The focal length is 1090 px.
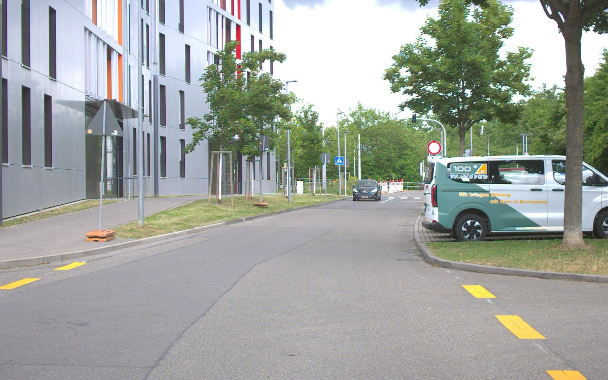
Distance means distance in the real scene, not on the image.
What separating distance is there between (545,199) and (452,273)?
760cm

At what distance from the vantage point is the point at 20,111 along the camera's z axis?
29074 mm

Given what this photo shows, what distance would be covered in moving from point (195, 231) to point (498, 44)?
20.2 m

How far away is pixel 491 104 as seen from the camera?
4365cm

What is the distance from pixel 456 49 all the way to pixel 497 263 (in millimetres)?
27775

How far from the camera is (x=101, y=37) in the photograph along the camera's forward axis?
41.2 meters

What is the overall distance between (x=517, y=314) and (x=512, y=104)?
108 ft

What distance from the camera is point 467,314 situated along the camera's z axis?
1173cm

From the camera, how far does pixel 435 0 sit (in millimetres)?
20628

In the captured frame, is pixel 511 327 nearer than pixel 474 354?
No

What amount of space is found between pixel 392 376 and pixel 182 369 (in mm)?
1688

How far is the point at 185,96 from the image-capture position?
61.9 metres

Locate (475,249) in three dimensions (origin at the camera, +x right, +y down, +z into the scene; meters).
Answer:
(3.50, 1.27, 21.91)

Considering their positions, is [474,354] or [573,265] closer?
[474,354]

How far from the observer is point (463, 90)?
43.5m

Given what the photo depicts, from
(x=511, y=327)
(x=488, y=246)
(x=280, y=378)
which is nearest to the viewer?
(x=280, y=378)

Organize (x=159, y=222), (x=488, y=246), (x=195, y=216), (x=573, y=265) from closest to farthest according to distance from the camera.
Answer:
1. (x=573, y=265)
2. (x=488, y=246)
3. (x=159, y=222)
4. (x=195, y=216)

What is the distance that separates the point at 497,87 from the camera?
46.0 metres

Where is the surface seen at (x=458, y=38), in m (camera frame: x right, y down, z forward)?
(6.49, -6.06, 44.95)

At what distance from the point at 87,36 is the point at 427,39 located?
1579 cm

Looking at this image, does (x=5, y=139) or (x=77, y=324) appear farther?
(x=5, y=139)

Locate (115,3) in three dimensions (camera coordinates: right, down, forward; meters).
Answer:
(-7.58, -7.38, 43.99)

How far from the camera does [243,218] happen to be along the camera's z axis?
34.6m
